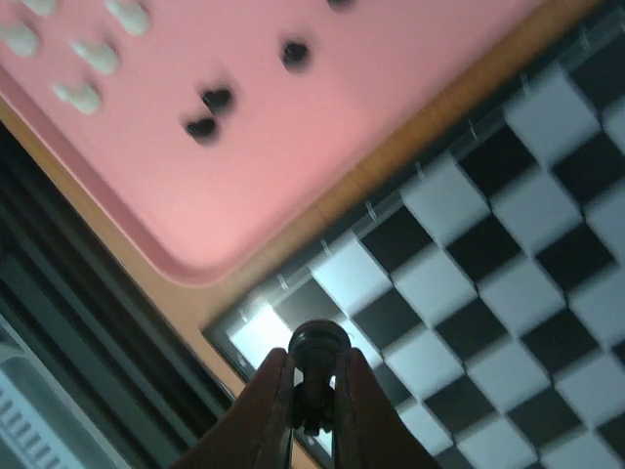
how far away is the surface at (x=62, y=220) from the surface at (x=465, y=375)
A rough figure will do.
265 mm
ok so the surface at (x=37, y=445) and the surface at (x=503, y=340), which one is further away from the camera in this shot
the surface at (x=37, y=445)
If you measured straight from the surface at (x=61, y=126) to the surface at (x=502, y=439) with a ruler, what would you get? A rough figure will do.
318 mm
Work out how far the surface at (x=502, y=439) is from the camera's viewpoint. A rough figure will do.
211 mm
